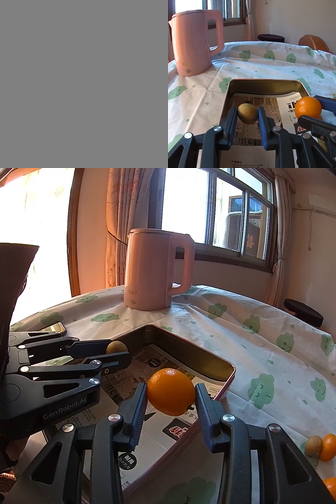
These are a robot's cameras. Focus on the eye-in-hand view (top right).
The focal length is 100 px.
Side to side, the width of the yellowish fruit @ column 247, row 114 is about 2.8 cm.
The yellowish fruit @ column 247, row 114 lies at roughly 10.7 cm from the camera.
